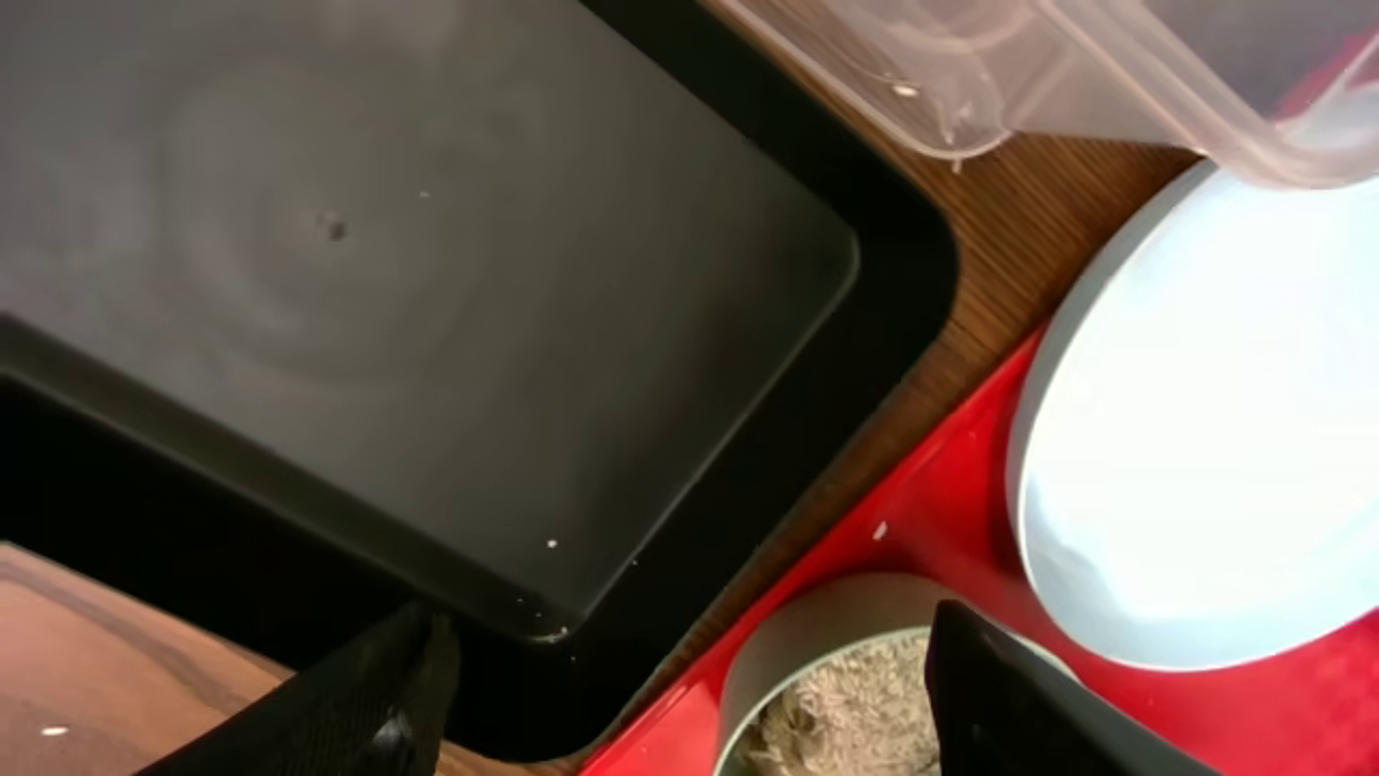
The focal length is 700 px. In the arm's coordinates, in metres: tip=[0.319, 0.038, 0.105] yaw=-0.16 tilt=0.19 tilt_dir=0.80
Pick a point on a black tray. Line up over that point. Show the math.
Black tray: at (391, 238)
Going straight down, the gripper lands at: (644, 387)
Offset right in the image ≈ -0.066 m
Offset up in the image ≈ 0.043 m
Image right, in the arm's axes = (cos(yaw), sin(yaw)) = (cos(-0.16), sin(-0.16)) = (0.987, -0.159)
Image up, in the arm's axes = (-sin(yaw), cos(yaw)) = (0.159, 0.987)
Move = offset right × image right + offset up × image up = -0.066 × (0.987, -0.159) + 0.043 × (0.159, 0.987) = (-0.058, 0.053) m
Target = tip + move = (0.319, 0.038) + (-0.058, 0.053) = (0.261, 0.091) m
Distance to move = √((-0.058)² + 0.053²) = 0.079 m
Lined up before moving (within 0.02 m)? 0.079 ≥ 0.02, so no
